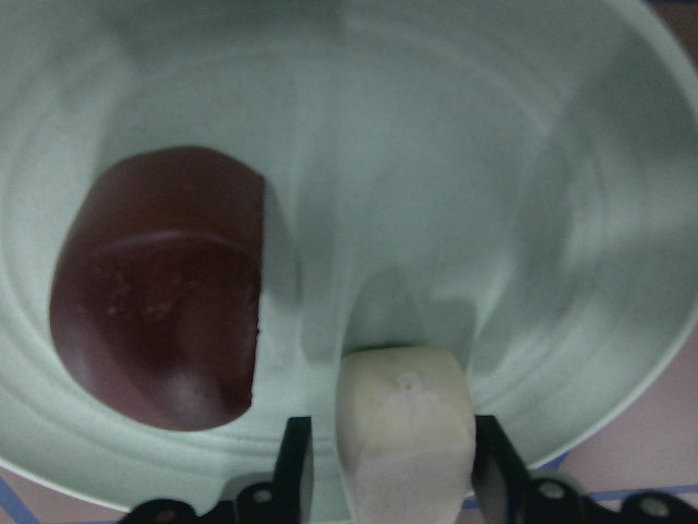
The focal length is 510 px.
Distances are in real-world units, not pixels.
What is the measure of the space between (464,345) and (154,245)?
10.8cm

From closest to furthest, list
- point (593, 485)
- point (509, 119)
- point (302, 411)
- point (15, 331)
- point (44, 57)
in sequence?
1. point (44, 57)
2. point (509, 119)
3. point (15, 331)
4. point (302, 411)
5. point (593, 485)

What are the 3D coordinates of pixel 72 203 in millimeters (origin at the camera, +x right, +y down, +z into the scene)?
(-64, -14, 116)

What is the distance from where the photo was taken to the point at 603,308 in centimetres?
14.5

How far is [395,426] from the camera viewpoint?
0.129 metres

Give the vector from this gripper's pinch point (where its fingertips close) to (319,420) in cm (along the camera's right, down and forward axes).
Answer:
(-2.4, 0.0, 2.5)

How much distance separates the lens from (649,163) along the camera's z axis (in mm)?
106

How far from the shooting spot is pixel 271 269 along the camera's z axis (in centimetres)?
13.6

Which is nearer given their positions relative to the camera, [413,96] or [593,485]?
[413,96]

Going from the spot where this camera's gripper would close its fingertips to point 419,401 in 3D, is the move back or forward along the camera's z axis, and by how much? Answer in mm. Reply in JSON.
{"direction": "back", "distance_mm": 30}

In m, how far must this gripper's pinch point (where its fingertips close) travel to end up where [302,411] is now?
0.037

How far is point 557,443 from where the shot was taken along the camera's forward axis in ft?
0.553

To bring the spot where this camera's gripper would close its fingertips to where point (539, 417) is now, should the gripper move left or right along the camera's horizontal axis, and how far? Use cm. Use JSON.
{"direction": "right", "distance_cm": 5.1}

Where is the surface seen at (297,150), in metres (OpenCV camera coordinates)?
(-0.012, -0.025, 0.113)

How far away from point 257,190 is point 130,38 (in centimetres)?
3.7

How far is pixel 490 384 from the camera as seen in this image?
0.174 meters

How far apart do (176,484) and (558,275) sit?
0.148 m

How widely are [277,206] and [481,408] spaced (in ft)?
0.352

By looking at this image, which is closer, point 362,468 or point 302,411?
point 362,468

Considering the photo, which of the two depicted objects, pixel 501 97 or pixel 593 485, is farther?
pixel 593 485

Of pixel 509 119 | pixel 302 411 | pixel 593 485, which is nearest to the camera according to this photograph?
pixel 509 119

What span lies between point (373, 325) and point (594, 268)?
0.064 meters

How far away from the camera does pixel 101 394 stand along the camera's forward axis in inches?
4.13

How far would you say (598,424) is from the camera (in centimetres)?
15.9

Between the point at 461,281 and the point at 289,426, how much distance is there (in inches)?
2.48

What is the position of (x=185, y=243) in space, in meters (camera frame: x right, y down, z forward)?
(-0.029, -0.003, 0.088)

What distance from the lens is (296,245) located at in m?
0.131
